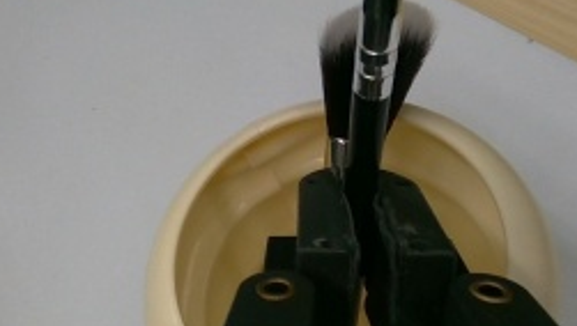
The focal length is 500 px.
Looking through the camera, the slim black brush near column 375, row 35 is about 8 centimeters away.
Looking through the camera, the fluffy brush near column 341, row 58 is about 10 centimeters away.
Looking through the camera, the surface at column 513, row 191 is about 12 centimeters away.
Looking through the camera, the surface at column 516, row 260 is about 11 centimeters away.
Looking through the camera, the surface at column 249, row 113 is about 28 centimeters away.
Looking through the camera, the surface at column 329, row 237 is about 8 centimeters away.
